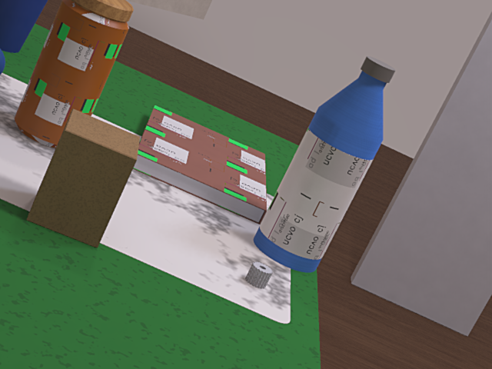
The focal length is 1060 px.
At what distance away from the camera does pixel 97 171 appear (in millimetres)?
837

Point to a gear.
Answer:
(258,275)

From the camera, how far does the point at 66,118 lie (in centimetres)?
101.7

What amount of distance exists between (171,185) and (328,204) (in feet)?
0.58

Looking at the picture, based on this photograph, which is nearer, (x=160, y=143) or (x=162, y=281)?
(x=162, y=281)

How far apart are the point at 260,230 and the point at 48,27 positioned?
387.2 cm

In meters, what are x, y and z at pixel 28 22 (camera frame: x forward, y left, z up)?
(1.262, 0.259, 0.192)

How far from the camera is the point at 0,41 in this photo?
1.26 metres

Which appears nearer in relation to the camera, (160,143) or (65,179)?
(65,179)

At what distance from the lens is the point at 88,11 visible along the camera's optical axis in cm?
98.7

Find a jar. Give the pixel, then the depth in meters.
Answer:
(72, 66), 0.998 meters

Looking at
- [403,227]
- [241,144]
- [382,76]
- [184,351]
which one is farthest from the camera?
[403,227]

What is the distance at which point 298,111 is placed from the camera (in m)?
5.47

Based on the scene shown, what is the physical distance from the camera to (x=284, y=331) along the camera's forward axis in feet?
2.87

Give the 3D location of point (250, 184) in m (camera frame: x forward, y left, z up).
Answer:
(1.153, -0.005, 0.000)

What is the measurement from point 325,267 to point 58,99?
8.104ft

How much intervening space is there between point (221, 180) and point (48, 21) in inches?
153.01

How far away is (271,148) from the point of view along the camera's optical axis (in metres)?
1.41

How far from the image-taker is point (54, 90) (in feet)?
3.30
